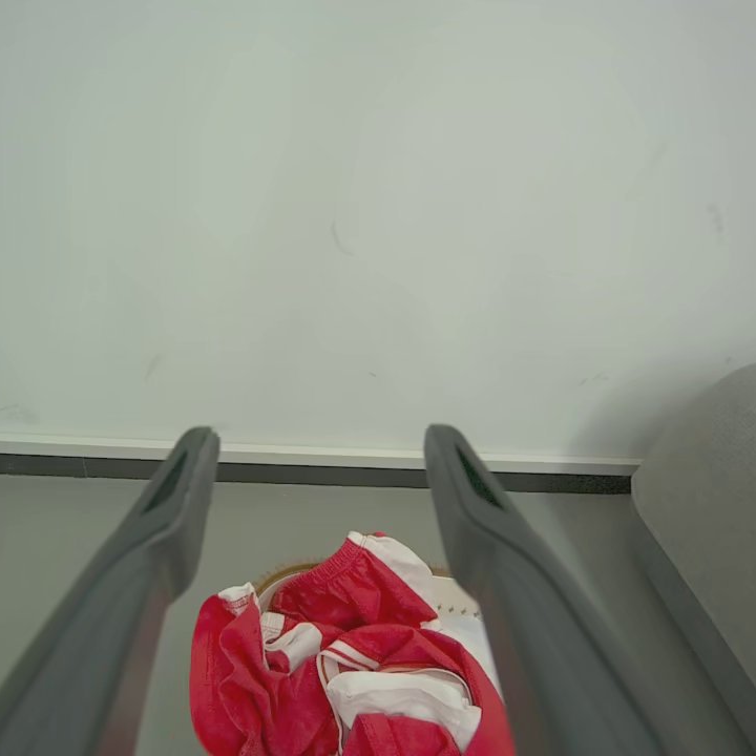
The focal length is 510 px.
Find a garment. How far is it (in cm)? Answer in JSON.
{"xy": [330, 675], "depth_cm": 43.4}
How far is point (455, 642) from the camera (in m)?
0.44
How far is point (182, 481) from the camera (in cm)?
9.1
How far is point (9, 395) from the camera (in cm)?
66.3
